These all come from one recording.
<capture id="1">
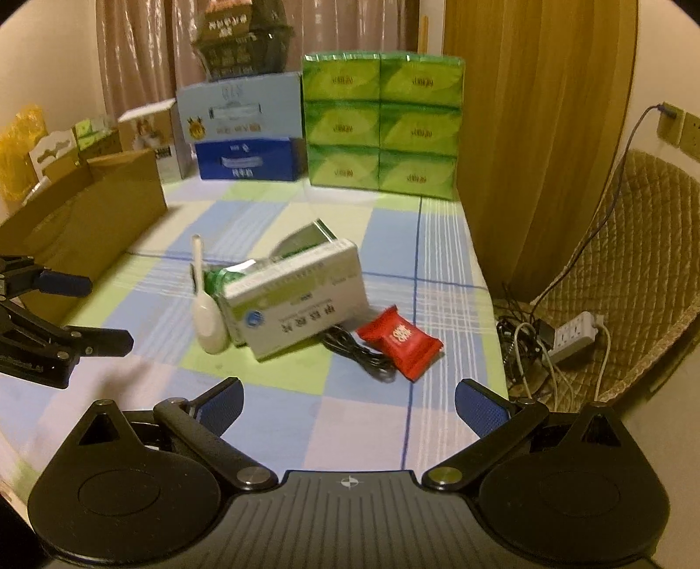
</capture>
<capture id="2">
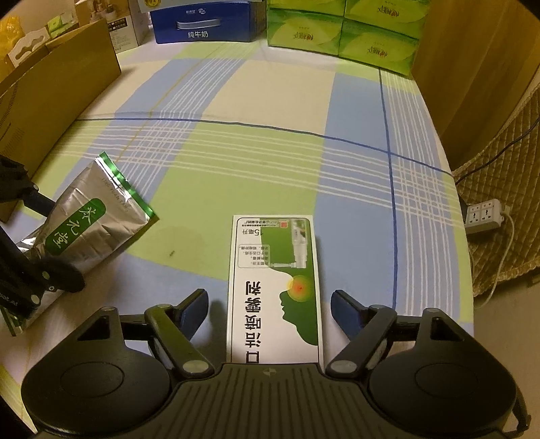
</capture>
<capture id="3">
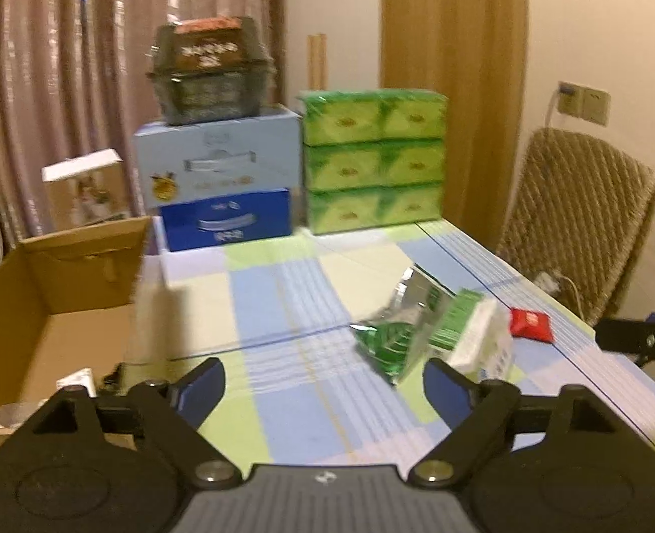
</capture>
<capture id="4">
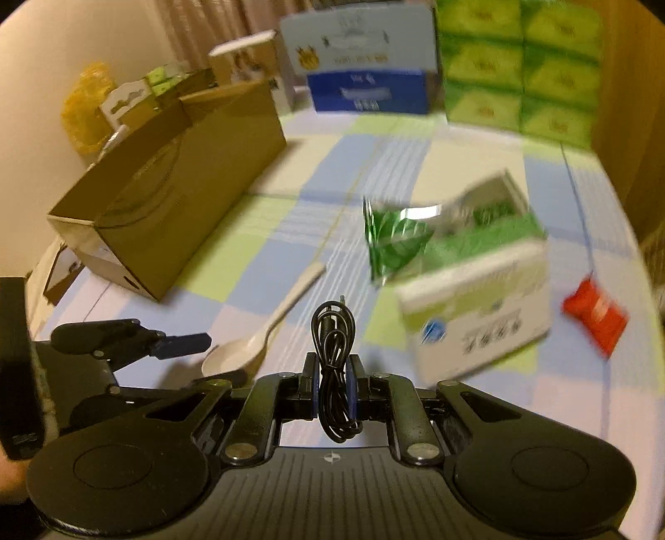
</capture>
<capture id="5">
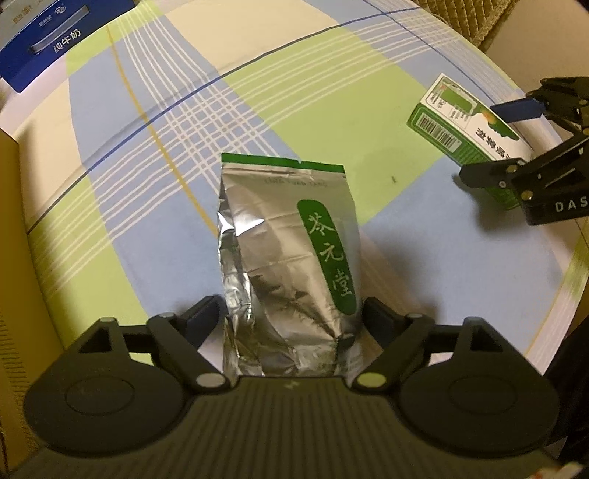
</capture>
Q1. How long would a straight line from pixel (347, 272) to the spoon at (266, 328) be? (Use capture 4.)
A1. About 9.2 cm.

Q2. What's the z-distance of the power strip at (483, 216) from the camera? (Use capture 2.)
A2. About 46.0 cm.

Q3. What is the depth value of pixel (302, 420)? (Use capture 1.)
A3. About 25.1 cm.

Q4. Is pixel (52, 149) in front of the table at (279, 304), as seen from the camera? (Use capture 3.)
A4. No.

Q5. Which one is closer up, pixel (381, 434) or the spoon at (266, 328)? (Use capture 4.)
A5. Pixel (381, 434).

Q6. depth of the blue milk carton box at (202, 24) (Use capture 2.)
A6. About 34.5 cm.

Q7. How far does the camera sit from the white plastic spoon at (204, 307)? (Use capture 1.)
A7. About 29.8 cm.

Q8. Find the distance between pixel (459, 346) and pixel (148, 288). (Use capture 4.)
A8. About 30.6 cm.

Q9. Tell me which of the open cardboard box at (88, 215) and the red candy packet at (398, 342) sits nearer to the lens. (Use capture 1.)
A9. The red candy packet.

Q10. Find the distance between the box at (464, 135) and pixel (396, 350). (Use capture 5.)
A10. About 16.3 cm.

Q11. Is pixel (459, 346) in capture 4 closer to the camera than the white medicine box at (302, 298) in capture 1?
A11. Yes.

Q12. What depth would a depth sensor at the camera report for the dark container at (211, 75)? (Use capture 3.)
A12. About 49.1 cm.

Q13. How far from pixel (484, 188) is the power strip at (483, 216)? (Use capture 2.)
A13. About 14.7 cm.

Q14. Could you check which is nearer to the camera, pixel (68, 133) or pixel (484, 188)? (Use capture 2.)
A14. Pixel (68, 133).

